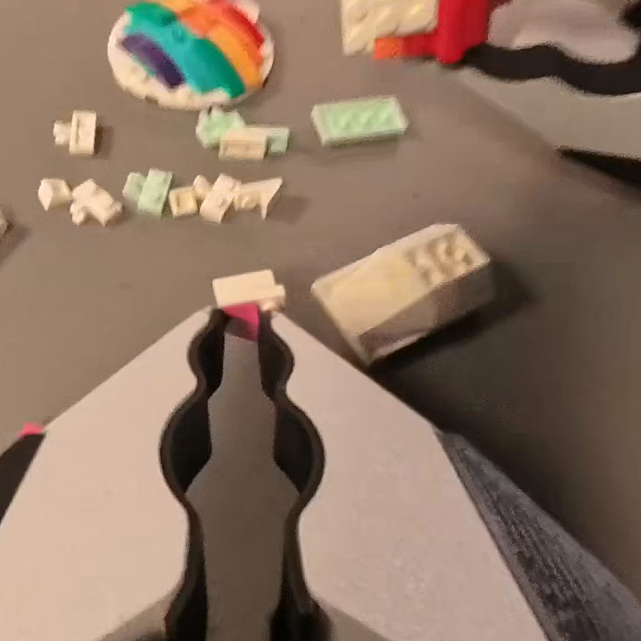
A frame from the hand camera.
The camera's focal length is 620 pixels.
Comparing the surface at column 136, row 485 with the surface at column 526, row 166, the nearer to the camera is the surface at column 136, row 485.
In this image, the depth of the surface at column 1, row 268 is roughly 187 millimeters.
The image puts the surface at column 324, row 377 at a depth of 110 millimeters.
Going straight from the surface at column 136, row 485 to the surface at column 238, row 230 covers 140 millimeters.
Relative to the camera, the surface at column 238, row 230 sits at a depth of 211 millimeters.
